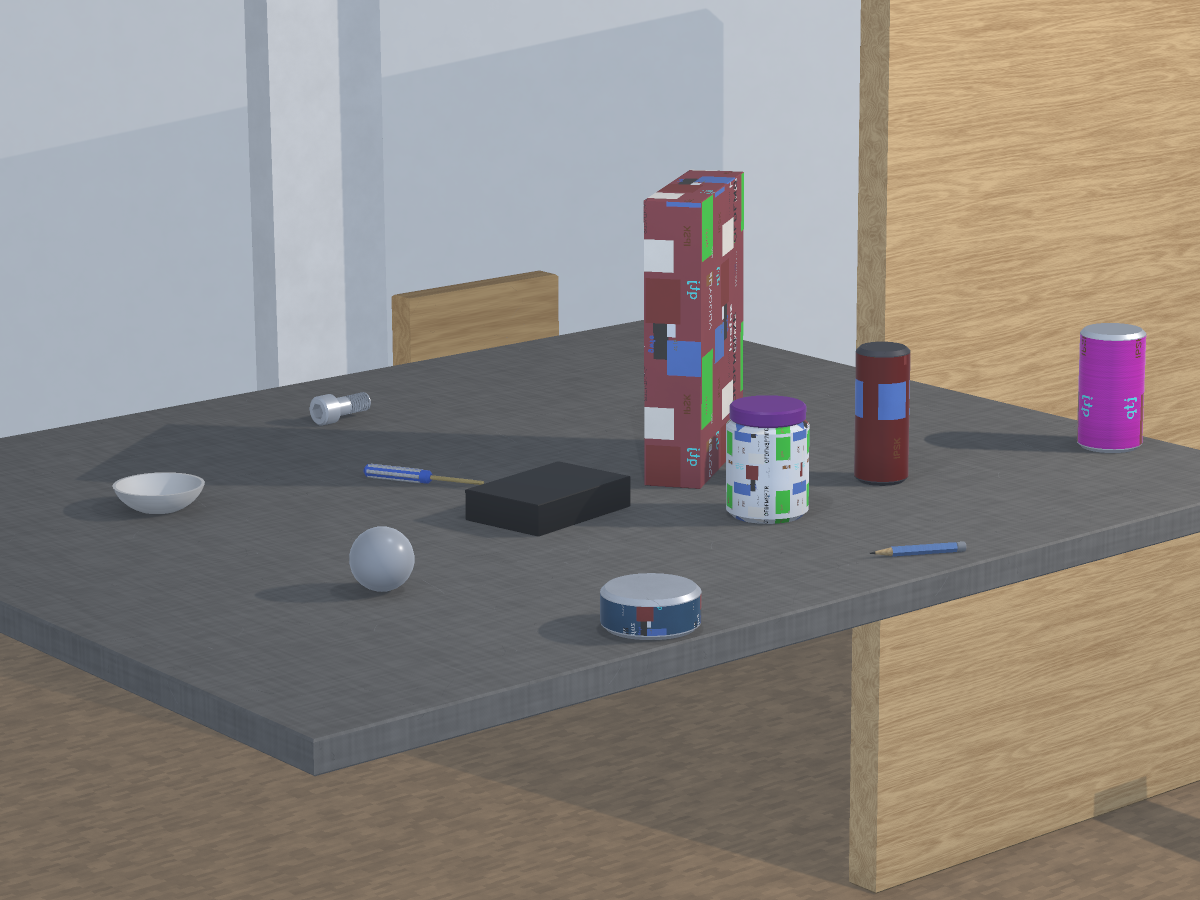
how far away is the bowl seen at (159, 491) from the camera in this shot
Use metres.
Answer: 3.12 m
What's the straight distance from the bowl seen at (159, 491) over to the can seen at (882, 413)? Use metres.
Answer: 0.70 m
Estimate the distance between the camera and the pencil seen at (923, 549). Use metres.
Answer: 2.93 m
What's the as-the-crow-flies distance from the pencil seen at (923, 549) to the point at (678, 633)? Use metres.
Answer: 0.33 m
Which is the more distant of the point at (678, 633) and the can seen at (882, 413)?
Answer: the can seen at (882, 413)
depth from camera for the point at (1162, 290)
Use metres.
Answer: 4.68 m
